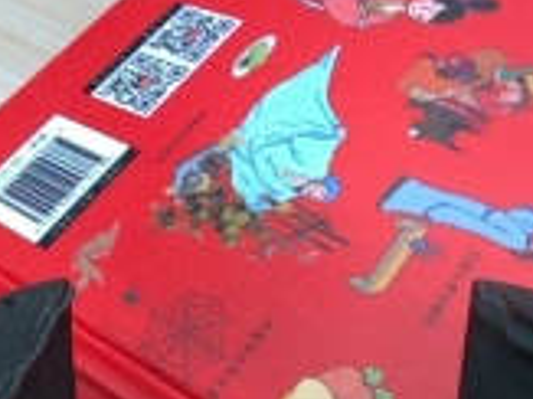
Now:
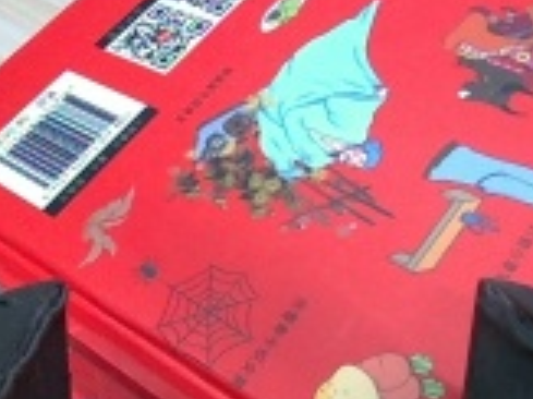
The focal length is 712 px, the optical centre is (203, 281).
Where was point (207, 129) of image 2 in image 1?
[184, 167]
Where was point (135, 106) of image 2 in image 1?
[119, 147]
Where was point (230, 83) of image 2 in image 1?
[205, 125]
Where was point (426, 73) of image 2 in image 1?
[380, 114]
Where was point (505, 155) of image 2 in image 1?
[449, 187]
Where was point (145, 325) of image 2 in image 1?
[129, 346]
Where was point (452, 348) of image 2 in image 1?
[401, 361]
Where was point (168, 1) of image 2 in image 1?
[148, 50]
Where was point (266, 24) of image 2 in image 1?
[237, 70]
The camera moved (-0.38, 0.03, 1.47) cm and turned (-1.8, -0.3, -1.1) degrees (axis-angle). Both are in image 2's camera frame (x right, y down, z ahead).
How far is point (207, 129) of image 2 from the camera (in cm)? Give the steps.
Same point in image 1: (184, 167)
Lens distortion: small
Without the rotation = (184, 167) rotated by (1.8, 0.3, 1.1) degrees = (190, 144)
Parallax in x = 190 − 207 = -17 px
Pixels from centre = 190 − 203 = -13 px
Depth = (focal length × move right − pixels from centre × move ahead) ÷ parallax = (712 × (-0.38) − (-13) × 1.47) ÷ (-17) = (-270.56 − (-19.11)) ÷ (-17) = -251.45 ÷ (-17) = 14.8 cm
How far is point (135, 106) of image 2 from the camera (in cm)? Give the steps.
Same point in image 1: (119, 147)
Lens distortion: small
Without the rotation = (119, 147) rotated by (1.8, 0.3, 1.1) degrees = (125, 122)
Parallax in y = 122 − 106 = 16 px
Pixels from centre = 122 − 281 = -159 px
Depth = (focal length × move down − pixels from centre × move ahead) ÷ parallax = (712 × 0.03 − (-159) × 1.47) ÷ 16 = (21.36 − (-233.73)) ÷ 16 = 255.09 ÷ 16 = 15.9 cm
